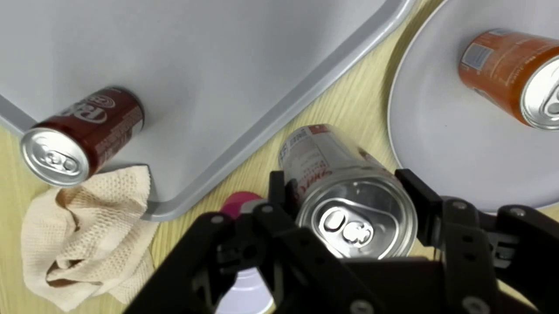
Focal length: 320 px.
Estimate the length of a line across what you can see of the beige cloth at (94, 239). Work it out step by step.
Actual size ~ 18.0 cm
Edges: (21, 249), (155, 231)
Size in the image = sqrt((155 - 21)**2 + (249 - 231)**2) = 135 px
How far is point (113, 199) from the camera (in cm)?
38.3
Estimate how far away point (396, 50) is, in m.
0.301
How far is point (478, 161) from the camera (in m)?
0.345
